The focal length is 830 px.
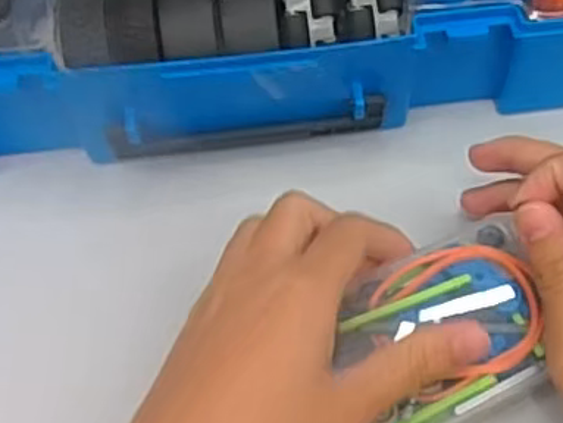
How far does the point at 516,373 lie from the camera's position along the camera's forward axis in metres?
0.302

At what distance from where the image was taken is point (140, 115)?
0.355 meters

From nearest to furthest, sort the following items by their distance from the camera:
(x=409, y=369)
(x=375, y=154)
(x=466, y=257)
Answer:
(x=409, y=369) → (x=466, y=257) → (x=375, y=154)

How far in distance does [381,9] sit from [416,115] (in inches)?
2.61

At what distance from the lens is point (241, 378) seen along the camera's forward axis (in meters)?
0.252

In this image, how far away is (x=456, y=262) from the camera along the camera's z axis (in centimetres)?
32.8

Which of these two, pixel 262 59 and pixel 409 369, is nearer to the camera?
pixel 409 369

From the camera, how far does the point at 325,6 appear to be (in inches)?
13.78

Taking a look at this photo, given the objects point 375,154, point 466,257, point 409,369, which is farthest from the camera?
point 375,154

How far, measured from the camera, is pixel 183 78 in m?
0.343

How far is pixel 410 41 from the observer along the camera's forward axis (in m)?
0.342

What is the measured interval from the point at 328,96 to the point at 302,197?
5.9cm

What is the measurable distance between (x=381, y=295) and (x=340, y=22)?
117 mm

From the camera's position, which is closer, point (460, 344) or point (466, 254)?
point (460, 344)

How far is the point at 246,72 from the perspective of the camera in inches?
13.52

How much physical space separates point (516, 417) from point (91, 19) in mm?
235

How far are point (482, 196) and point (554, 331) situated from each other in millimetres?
81

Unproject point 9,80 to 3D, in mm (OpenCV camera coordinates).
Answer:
(-107, -53, 343)

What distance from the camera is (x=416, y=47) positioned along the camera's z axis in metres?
0.344

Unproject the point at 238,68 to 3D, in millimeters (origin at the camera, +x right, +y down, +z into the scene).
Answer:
(-17, -59, 342)

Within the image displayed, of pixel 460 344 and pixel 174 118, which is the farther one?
pixel 174 118

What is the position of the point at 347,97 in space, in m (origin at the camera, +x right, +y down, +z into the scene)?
(0.029, -0.049, 0.359)

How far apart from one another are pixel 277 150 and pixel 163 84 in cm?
6.7
